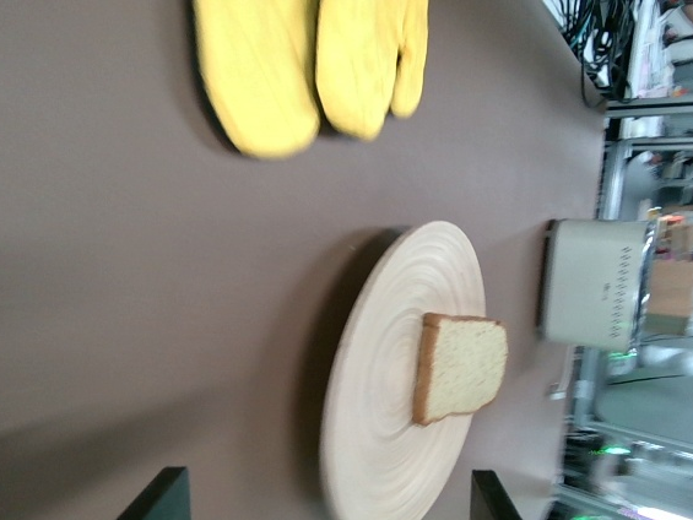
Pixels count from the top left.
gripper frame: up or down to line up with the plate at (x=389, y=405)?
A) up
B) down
B
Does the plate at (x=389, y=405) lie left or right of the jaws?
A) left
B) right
B
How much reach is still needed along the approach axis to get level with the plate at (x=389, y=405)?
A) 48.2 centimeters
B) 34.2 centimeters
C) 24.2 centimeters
C
